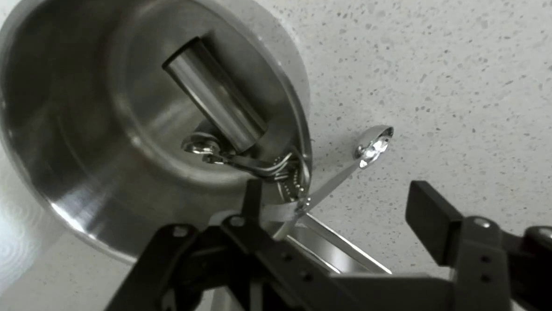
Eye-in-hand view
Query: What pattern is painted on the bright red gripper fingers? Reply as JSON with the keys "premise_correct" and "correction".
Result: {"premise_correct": false, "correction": "The gripper fingers are black, not bright red, and have no painted pattern."}
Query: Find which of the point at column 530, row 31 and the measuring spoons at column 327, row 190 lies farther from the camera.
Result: The measuring spoons at column 327, row 190.
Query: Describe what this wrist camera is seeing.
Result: A shiny metal pot sits on a pale speckled surface, with a metal cylinder and some small metal utensils inside it. A spoon-like utensil reaches out past the rim. Dark gripper fingers show along the bottom of the view.
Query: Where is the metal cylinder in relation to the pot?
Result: Inside the pot
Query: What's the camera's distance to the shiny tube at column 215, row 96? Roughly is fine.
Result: 23 centimetres.
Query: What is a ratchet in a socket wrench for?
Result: It lets the handle swing back without turning the fastener, so you can keep tightening or loosening without lifting the wrench off.
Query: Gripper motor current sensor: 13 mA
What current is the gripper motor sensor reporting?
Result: The gripper motor sensor is reporting 13 mA.
